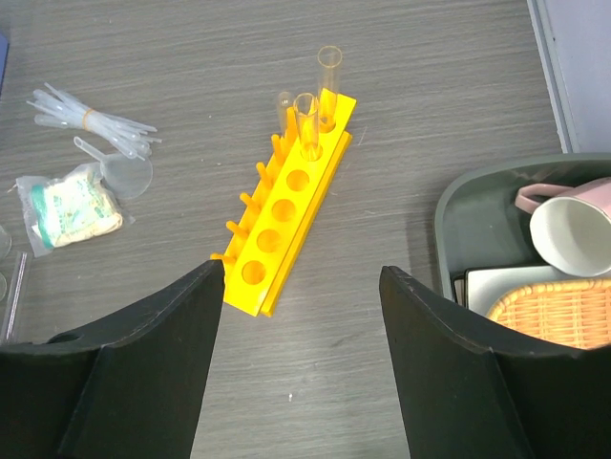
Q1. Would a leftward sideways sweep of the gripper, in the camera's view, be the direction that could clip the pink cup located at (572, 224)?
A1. no

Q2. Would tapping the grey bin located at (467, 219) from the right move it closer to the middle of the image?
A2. yes

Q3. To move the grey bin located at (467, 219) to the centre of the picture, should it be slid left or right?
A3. left

